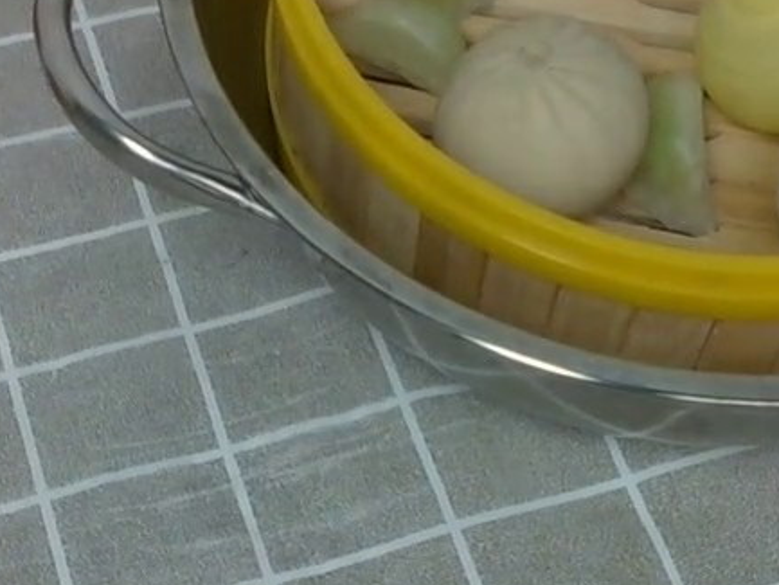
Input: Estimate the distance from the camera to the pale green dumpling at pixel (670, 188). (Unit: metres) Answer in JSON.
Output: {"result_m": 0.400}
